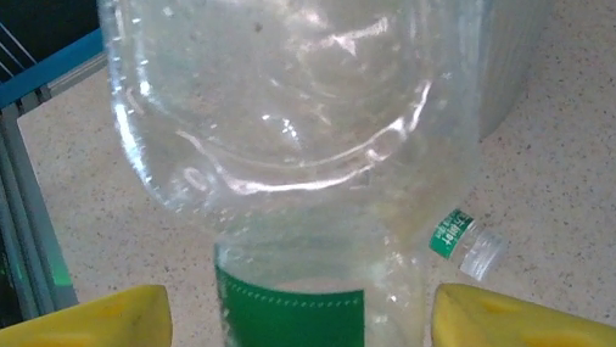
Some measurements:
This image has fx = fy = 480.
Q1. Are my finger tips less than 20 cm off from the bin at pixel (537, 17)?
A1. No.

